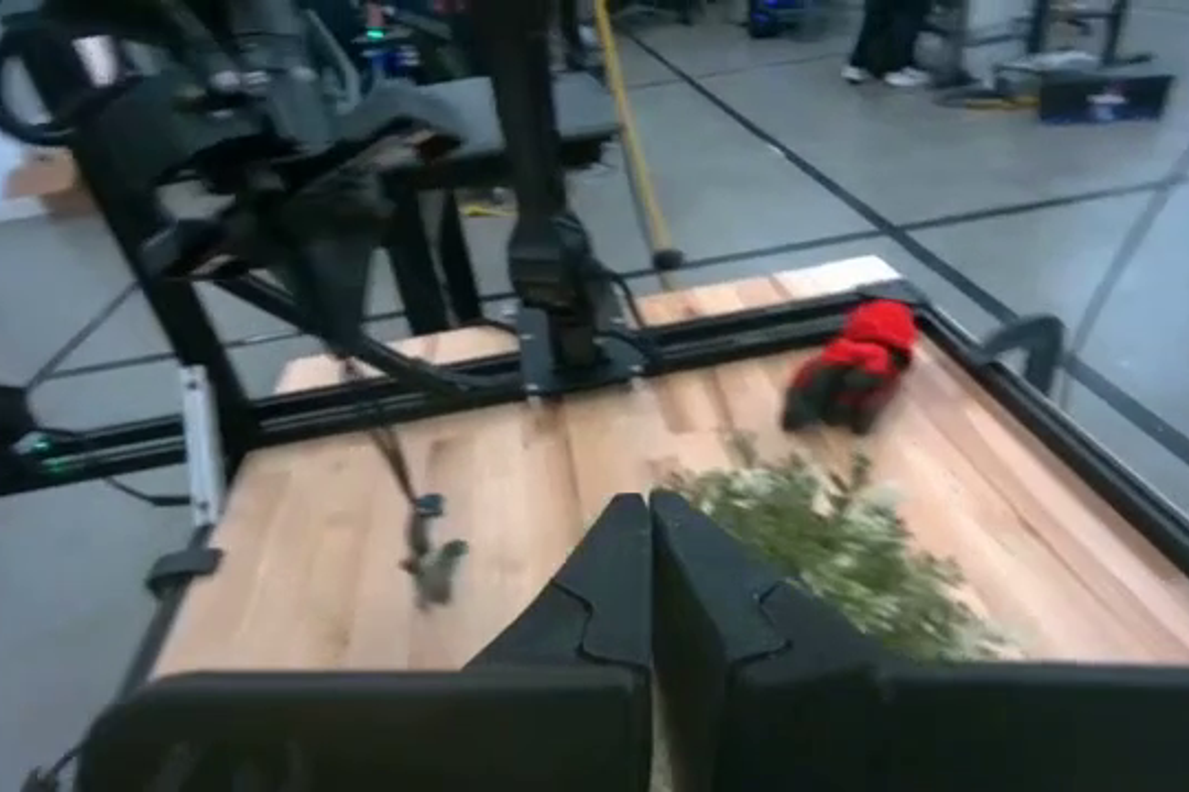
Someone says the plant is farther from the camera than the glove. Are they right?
No
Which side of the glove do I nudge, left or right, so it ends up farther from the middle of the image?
Left
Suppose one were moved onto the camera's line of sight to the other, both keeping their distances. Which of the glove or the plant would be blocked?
The glove
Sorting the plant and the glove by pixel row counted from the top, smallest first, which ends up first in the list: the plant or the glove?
The glove
